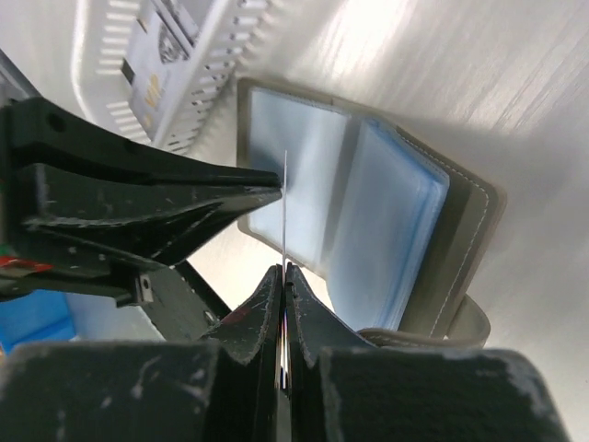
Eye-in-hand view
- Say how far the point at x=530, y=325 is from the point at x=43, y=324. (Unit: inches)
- ~30.4 inches
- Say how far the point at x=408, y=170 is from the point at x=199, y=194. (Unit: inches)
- ~3.8 inches
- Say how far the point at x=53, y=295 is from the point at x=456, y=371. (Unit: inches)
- ~31.0 inches
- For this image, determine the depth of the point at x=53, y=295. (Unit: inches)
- ~26.0 inches
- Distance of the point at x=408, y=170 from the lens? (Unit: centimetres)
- ~13.3 centimetres
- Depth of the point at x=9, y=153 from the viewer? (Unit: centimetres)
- ~12.7 centimetres
